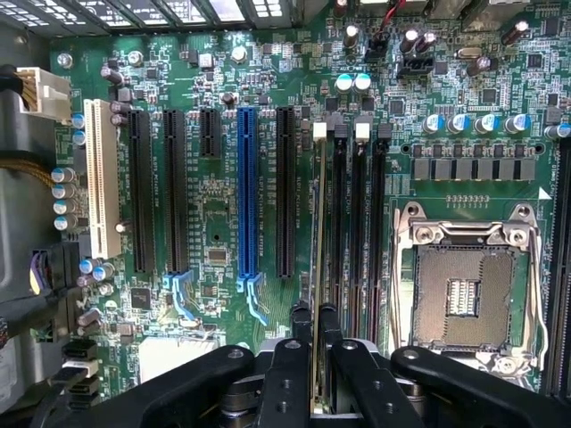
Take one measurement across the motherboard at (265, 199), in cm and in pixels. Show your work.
Actual size ≈ 26.9 cm
Edge pixels: (56, 203), (556, 194)
Size in pixels = √((556 − 56)² + (203 − 194)²) = 500 px
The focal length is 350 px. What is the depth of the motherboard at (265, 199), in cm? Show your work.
Distance = focal length × actual size ÷ size in pixels = 350 × 26.9 ÷ 500 = 18.8 cm
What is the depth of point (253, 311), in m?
0.185
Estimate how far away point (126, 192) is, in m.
0.201
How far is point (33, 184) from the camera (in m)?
0.195
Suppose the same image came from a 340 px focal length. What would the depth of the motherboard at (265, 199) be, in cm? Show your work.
Distance = focal length × actual size ÷ size in pixels = 340 × 26.9 ÷ 500 = 18.3 cm
